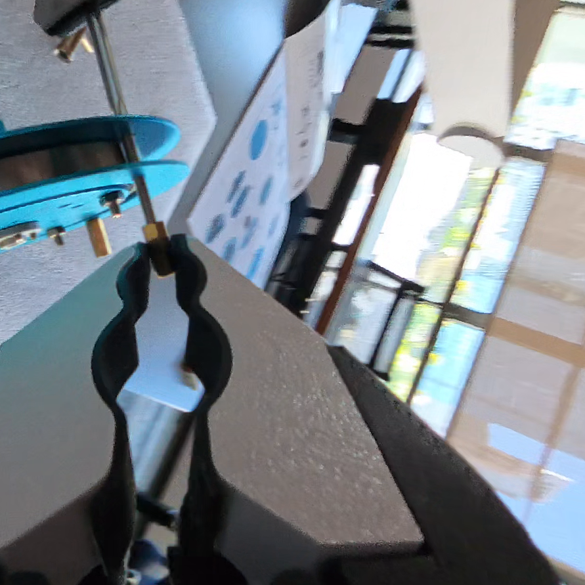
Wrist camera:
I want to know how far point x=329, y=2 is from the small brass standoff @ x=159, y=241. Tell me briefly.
Roughly 511 millimeters.

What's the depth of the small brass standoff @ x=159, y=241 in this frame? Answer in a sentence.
The small brass standoff @ x=159, y=241 sits about 135 millimeters away.

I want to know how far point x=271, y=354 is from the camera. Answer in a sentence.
The depth is 96 millimeters.

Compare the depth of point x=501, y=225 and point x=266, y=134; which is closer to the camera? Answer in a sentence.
The nearer one is point x=266, y=134.

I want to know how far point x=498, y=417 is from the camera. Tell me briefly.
Somewhere near 3606 millimeters.

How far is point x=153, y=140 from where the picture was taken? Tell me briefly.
141 millimeters, roughly.

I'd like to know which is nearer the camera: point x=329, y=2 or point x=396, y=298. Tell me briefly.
Closer: point x=329, y=2

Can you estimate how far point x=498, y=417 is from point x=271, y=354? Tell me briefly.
Around 3774 millimeters.

